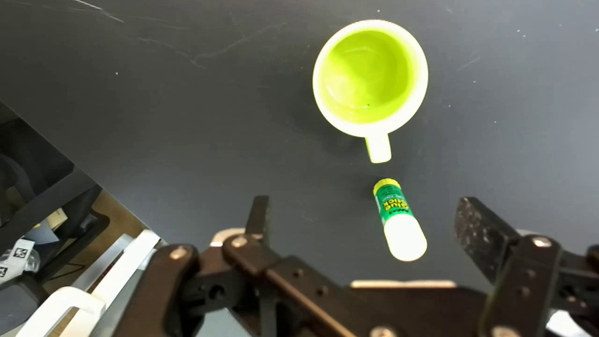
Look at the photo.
Question: the mug, width
I need it in cm. Roughly is fine. Write numbers in words.
Answer: nine centimetres

Question: Camera-to-glue stick range, in cm? Roughly is fine. Write numbers in words.
Answer: thirty-two centimetres

